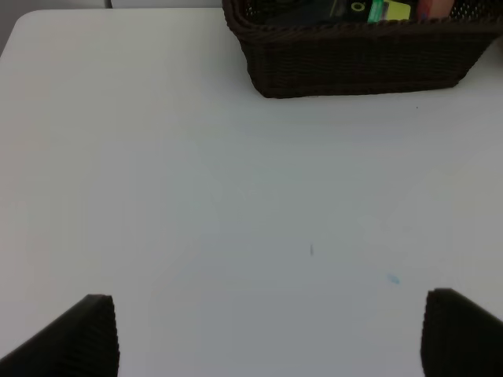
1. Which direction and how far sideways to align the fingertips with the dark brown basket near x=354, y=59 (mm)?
It's 99 millimeters right.
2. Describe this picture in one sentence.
A dark brown woven basket with a few colourful items in it sits at the far side of a mostly empty white surface, with two dark gripper tips showing in the bottom corners.
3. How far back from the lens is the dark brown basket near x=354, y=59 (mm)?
487 millimeters from the camera.
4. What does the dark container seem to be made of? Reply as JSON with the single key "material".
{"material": "woven wicker or a wicker-like plastic"}
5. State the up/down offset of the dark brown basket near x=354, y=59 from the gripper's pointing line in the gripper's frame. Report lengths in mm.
Move 9 millimeters up.
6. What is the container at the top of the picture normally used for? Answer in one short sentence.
It is normally used for holding or storing small items.
